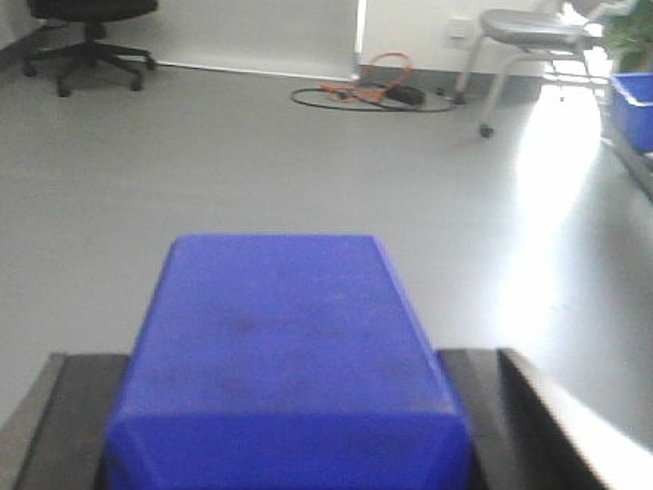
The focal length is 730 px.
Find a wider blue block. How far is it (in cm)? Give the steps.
Position in the image: (287, 436)
Edges: (115, 407), (459, 407)
Apparent size = 459 − 115 = 344 px
True size ≈ 4.0 cm
Distance from the camera = focal length × true size ÷ apparent size = 730 × 4.0 ÷ 344 = 8.5 cm
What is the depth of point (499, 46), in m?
3.43
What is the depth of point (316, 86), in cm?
351.8
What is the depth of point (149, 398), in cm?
8.5
